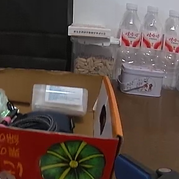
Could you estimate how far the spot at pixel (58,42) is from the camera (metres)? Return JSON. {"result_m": 0.566}
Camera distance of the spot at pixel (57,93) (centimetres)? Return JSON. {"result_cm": 34.4}
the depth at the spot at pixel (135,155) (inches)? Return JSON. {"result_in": 12.0}
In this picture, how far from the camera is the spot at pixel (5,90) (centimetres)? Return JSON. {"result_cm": 41.8}
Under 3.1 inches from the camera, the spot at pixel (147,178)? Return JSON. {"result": false}
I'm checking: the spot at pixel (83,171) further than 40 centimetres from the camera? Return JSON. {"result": false}
